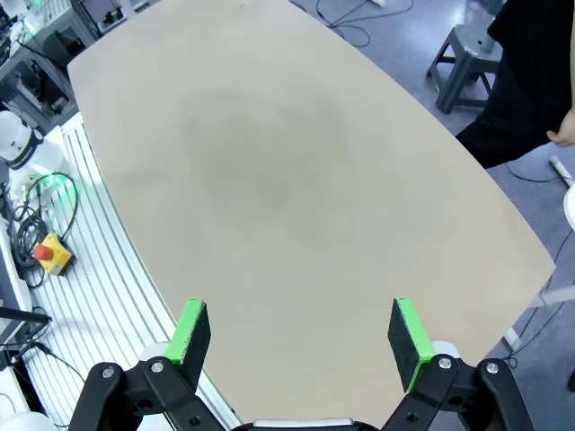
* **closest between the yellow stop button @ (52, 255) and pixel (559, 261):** The yellow stop button @ (52, 255)
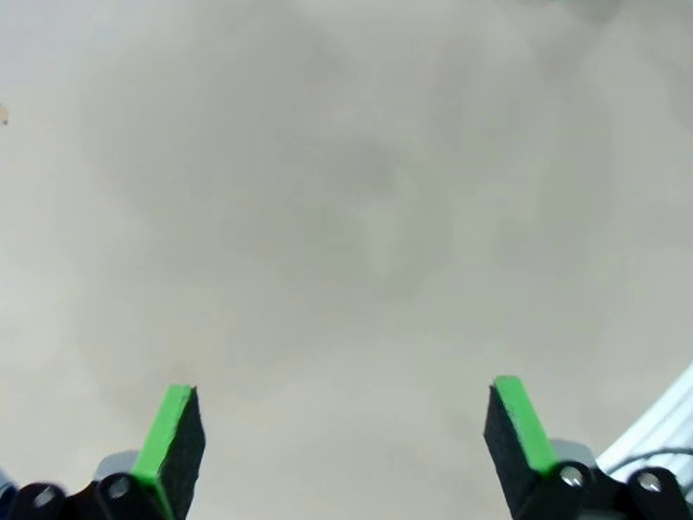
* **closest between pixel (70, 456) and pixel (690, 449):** Pixel (70, 456)
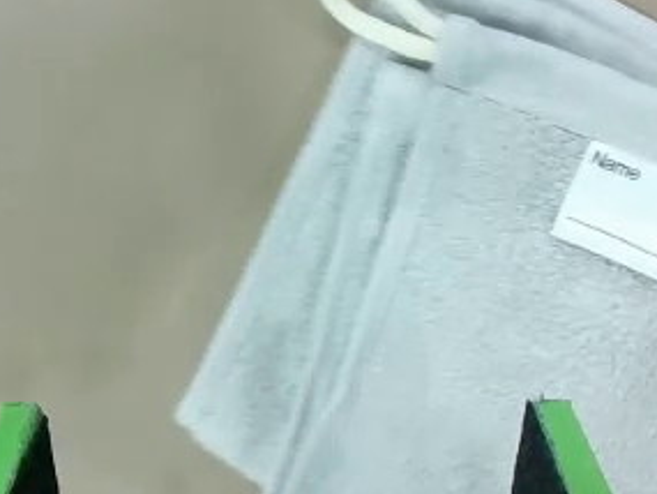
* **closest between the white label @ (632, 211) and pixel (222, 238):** The white label @ (632, 211)
